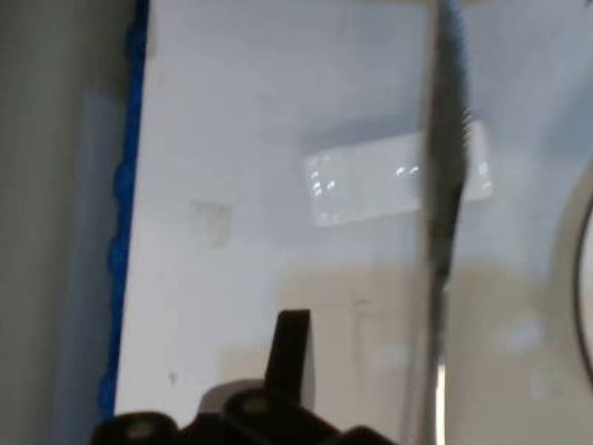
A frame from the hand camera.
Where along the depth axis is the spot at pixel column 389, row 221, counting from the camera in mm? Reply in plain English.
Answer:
From the viewpoint of this photo, the spot at pixel column 389, row 221 is 361 mm away.
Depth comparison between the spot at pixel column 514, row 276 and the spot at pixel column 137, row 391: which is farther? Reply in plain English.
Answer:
Of the spot at pixel column 514, row 276 and the spot at pixel column 137, row 391, the one sitting further away is the spot at pixel column 137, row 391.
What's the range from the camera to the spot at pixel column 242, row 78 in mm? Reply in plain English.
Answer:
Along the camera's viewing axis, the spot at pixel column 242, row 78 is 383 mm out.
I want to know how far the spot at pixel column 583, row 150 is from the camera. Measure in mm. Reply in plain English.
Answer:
Relative to the camera, the spot at pixel column 583, row 150 sits at a depth of 335 mm.
